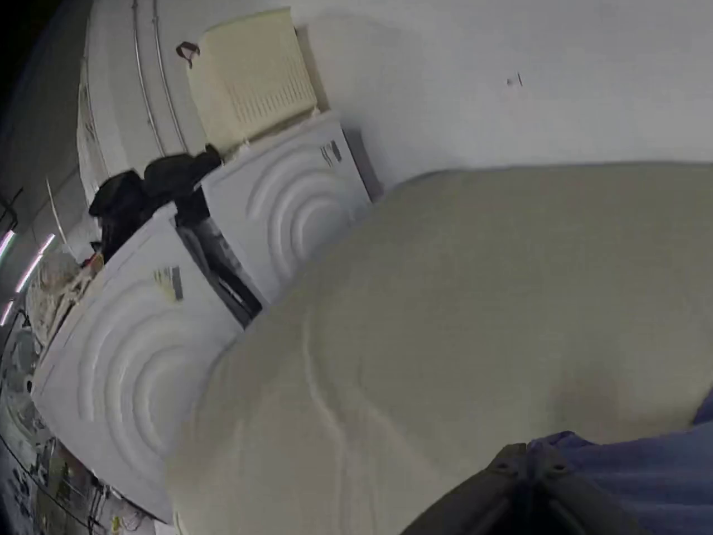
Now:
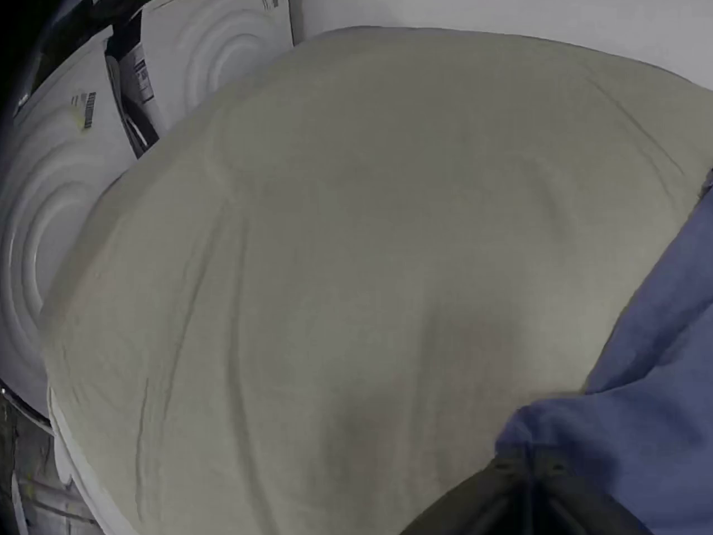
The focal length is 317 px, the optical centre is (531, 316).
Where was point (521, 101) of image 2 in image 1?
[589, 323]
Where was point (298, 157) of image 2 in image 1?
[397, 420]
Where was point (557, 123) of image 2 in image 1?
[625, 358]
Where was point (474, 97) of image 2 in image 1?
[544, 325]
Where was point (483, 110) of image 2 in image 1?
[554, 350]
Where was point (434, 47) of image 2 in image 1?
[498, 216]
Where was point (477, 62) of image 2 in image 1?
[542, 245]
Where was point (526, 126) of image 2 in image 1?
[595, 373]
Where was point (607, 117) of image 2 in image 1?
[675, 321]
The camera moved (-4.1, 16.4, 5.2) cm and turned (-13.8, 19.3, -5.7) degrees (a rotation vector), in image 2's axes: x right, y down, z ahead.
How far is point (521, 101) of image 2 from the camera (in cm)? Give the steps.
Same point in image 1: (589, 323)
Lens distortion: too large to triangulate
Depth ≈ 30.5 cm
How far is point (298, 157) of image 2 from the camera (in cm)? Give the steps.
Same point in image 1: (397, 420)
Lens distortion: too large to triangulate
Depth ≈ 20.7 cm
